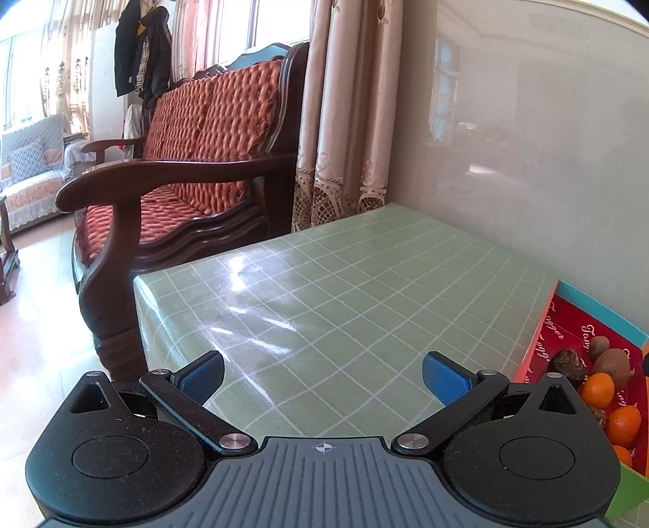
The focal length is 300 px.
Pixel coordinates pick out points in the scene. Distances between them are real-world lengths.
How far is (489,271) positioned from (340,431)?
34.5 cm

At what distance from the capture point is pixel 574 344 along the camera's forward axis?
0.271 metres

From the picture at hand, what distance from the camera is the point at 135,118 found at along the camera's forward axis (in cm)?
155.1

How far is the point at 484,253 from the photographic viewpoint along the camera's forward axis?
0.460 meters

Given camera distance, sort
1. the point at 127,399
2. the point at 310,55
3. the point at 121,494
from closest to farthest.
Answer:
the point at 121,494 < the point at 127,399 < the point at 310,55

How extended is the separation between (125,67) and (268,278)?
6.898ft

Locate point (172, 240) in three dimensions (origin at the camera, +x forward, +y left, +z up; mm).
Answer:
(626, 346, 93)

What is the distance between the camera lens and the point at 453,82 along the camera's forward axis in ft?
1.540

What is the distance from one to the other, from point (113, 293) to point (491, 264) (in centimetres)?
71.7

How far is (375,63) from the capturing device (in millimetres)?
506

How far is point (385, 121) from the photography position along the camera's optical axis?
1.830 feet

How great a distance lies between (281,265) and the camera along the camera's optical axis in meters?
0.362

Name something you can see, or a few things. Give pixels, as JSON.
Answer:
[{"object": "box", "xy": [584, 325]}]

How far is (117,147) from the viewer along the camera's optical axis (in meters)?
1.560

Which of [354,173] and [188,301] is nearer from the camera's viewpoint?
[188,301]

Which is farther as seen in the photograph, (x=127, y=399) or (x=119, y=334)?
(x=119, y=334)

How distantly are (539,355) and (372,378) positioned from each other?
0.192 metres

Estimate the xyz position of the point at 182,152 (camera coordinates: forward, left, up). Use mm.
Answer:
(1060, 579, 524)
